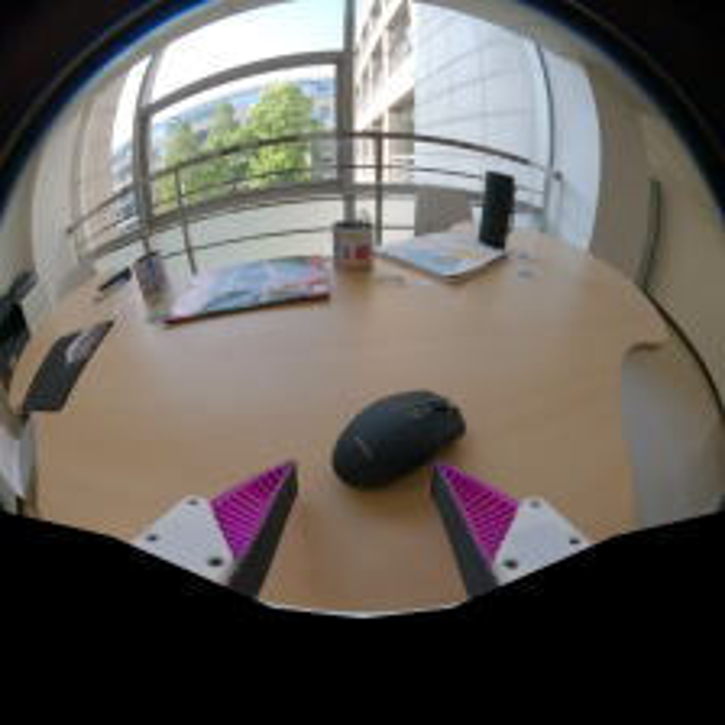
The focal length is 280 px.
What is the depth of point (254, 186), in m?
1.45
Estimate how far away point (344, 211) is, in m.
1.62
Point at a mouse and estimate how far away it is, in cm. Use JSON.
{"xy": [390, 438], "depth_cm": 18.8}
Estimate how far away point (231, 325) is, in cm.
36.1
